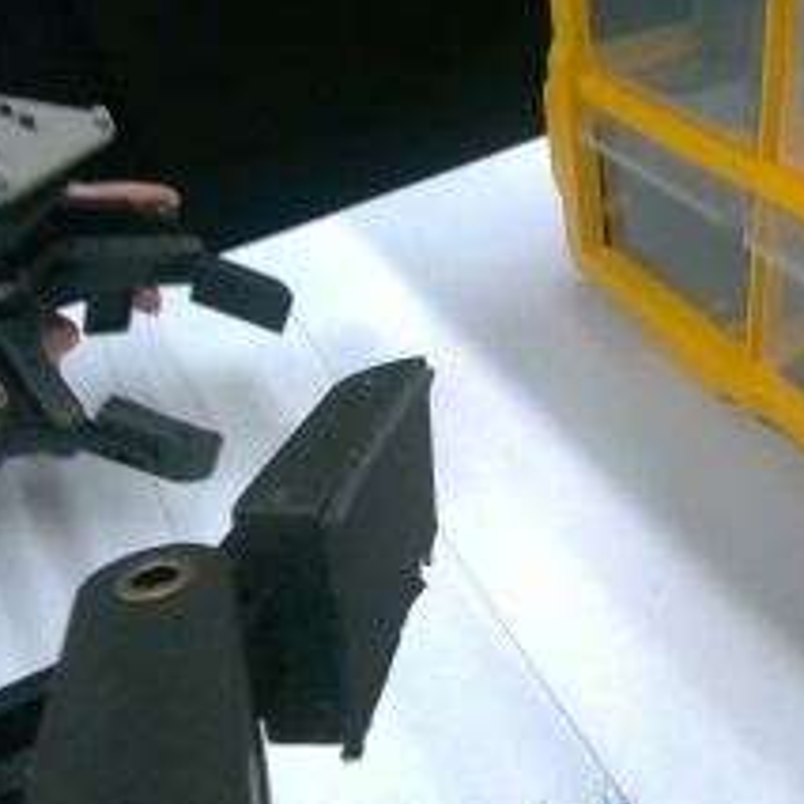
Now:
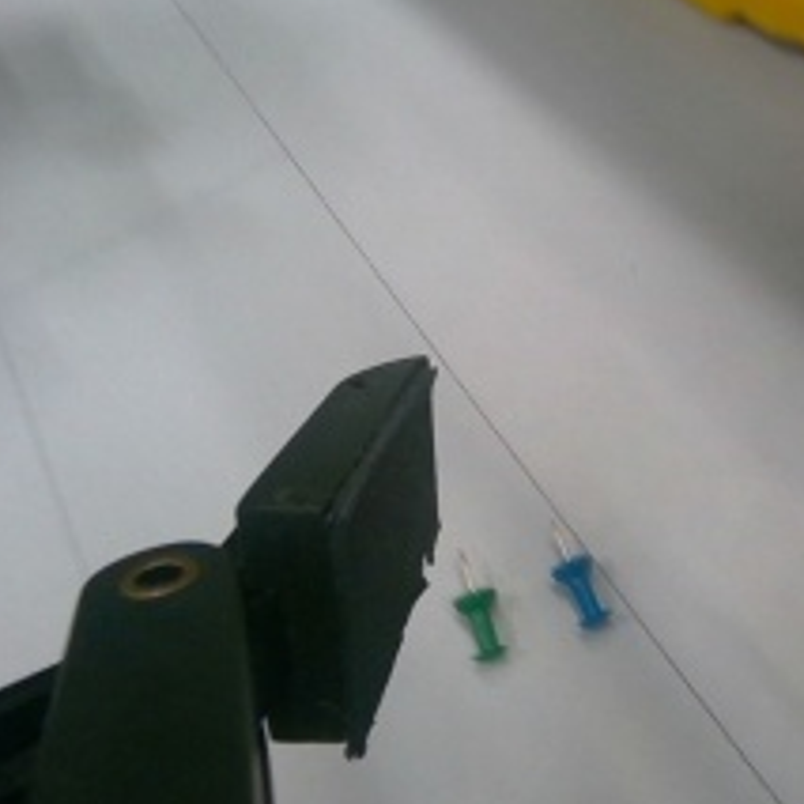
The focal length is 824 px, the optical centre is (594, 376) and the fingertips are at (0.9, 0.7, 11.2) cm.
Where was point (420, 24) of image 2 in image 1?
[505, 390]
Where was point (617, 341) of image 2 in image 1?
[648, 642]
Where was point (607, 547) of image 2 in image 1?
[642, 798]
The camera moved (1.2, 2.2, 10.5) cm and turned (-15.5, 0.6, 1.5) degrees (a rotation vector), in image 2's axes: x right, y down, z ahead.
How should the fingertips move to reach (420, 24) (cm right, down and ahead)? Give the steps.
Same point in image 1: (505, 390)
Lens distortion: small
With the camera's turn undone = (505, 390) rotated by (15.5, -0.6, -1.5) degrees = (491, 165)
Shift in y = 165 - 24 = 141 px
Pixels from centre = 165 - 376 = -211 px
Depth = (focal length * move down - pixels from centre * move ahead) / shift = (824 * 2.2 - (-211) * 10.5) / 141 = (1812.8 - (-2215.5)) / 141 = 4028.3 / 141 = 28.6 cm
Right of the camera = (x - centre x) * depth / focal length = (420 - 594) * 28.6 / 824 = -6.0 cm
Down from the camera = (y - centre y) * depth / focal length = (24 - 376) * 28.6 / 824 = -12.2 cm
From the fingertips = (right, down, depth) - fingertips = (-6.0, -12.2, 28.6) - (0.9, 0.7, 11.2) = (-6.9, -12.9, 17.4) cm
If I closed now, would that point be between the fingertips? no
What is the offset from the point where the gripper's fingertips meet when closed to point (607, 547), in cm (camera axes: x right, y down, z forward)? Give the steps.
Same point in image 1: (642, 798)
Lens distortion: small
With the camera's turn undone = (642, 798) rotated by (15.5, -0.6, -1.5) degrees = (637, 544)
Shift in x = 637 - 607 = 30 px
Pixels from centre = 637 - 594 = 43 px
Depth = (focal length * move right - pixels from centre * move ahead) / shift = (824 * 1.2 - 43 * 10.5) / 30 = (988.8 - 451.5) / 30 = 537.3 / 30 = 17.9 cm
Right of the camera = (x - centre x) * depth / focal length = (607 - 594) * 17.9 / 824 = 0.3 cm
Down from the camera = (y - centre y) * depth / focal length = (547 - 376) * 17.9 / 824 = 3.7 cm
From the fingertips = (right, down, depth) - fingertips = (0.3, 3.7, 17.9) - (0.9, 0.7, 11.2) = (-0.6, 3.0, 6.7) cm
If I closed now, would that point be between the fingertips? no
